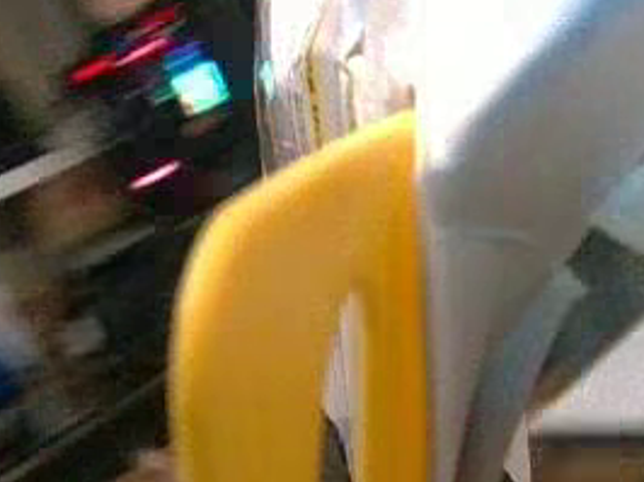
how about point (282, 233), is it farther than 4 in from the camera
No.
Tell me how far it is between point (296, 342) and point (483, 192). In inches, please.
0.8 in.
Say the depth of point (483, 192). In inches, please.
3.1 in.
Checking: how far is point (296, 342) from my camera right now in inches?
2.6 in.
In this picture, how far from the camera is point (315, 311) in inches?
2.6 in.
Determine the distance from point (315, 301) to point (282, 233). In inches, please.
0.2 in.
